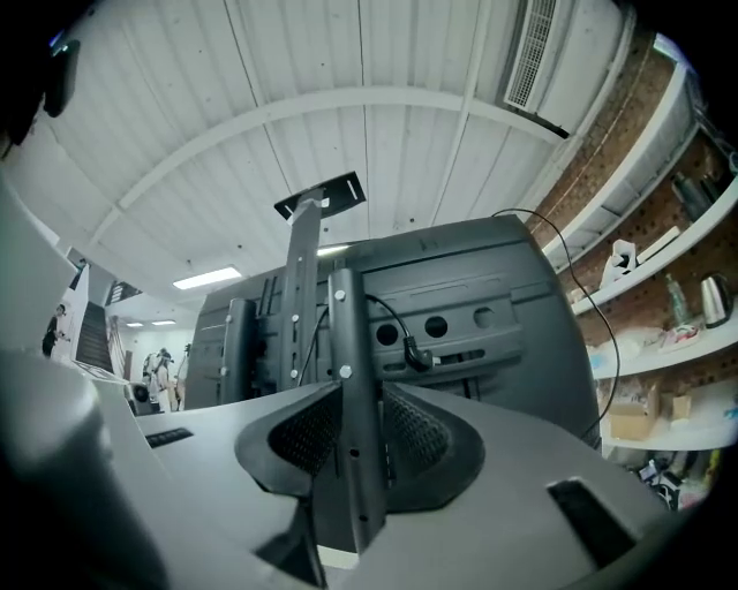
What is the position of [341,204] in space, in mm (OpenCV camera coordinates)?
(-69, -279, 494)

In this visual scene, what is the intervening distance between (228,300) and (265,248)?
1.902 metres

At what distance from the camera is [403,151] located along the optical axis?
1205 mm

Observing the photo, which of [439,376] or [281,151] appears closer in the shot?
[439,376]

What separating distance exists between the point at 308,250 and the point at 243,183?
1.654 meters

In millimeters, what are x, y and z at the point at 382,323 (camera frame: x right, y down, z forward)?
(25, 38, 245)

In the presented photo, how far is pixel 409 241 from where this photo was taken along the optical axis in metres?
0.430

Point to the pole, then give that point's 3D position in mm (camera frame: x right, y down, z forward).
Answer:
(345, 334), at (-23, 46, 204)

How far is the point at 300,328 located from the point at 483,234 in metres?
0.464

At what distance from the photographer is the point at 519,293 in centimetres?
28.3

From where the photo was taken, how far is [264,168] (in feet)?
3.881

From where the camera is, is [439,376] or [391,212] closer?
[439,376]

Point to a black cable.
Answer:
(388, 308)

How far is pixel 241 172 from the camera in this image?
3.769ft

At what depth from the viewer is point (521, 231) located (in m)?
0.349

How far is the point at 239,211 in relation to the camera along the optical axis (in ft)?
4.947

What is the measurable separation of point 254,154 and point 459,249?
5.478ft

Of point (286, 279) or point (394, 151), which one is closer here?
point (286, 279)

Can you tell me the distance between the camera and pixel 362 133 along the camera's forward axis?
3.439ft
